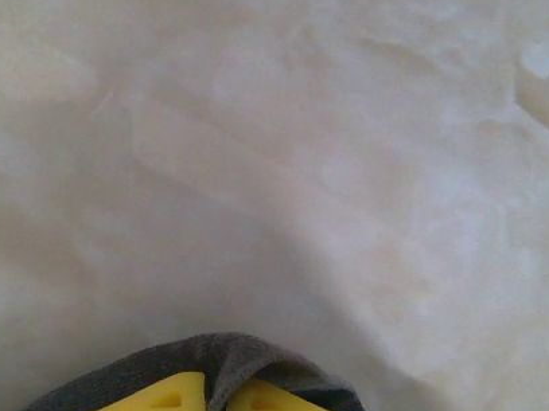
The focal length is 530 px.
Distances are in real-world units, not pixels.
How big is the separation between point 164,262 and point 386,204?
5.7cm

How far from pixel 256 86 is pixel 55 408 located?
82mm

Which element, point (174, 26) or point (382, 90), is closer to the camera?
point (174, 26)

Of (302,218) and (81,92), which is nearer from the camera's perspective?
(81,92)

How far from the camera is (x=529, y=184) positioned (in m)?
0.151

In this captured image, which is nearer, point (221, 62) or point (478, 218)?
point (221, 62)

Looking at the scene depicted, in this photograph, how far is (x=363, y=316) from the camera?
136 mm

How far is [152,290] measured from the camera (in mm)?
114

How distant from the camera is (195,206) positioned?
0.116m

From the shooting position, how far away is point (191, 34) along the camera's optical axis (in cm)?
11.2

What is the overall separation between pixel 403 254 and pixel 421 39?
53 millimetres

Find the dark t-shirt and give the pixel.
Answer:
(241,356)

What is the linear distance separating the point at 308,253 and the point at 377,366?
36mm

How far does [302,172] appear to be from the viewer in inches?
4.93

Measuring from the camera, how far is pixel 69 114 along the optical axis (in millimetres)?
104

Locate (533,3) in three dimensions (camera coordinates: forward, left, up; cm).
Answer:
(14.5, -6.7, 5.2)

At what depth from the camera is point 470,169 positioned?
0.469ft

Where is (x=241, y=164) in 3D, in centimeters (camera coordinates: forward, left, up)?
(11.9, 0.8, 0.9)
